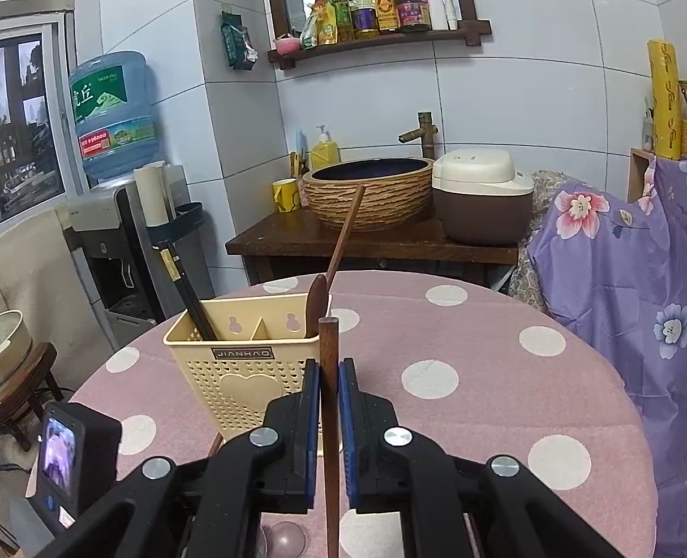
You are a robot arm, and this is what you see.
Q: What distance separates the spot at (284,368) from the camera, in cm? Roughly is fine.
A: 27 cm
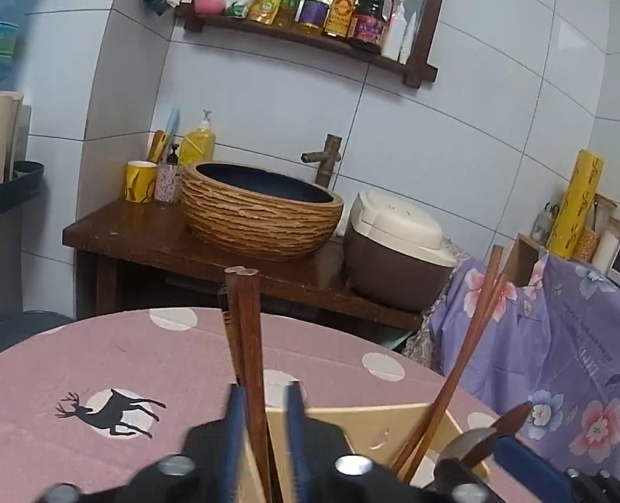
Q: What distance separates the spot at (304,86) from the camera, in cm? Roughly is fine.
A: 104 cm
